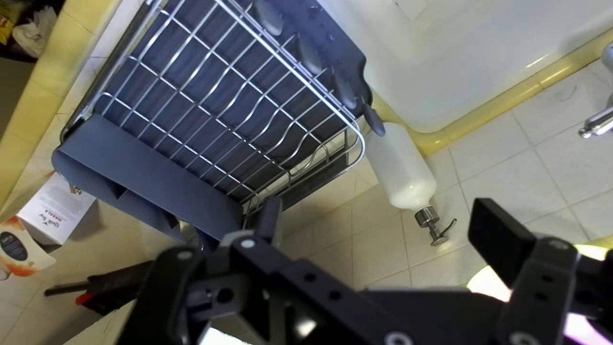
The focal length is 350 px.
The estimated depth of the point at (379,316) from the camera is 0.074 m.
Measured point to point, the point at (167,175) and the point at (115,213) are 0.310 m apart.
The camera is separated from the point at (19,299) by 1.134 m.
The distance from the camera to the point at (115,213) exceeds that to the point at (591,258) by 0.685 m.
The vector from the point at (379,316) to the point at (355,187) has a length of 0.623 m.
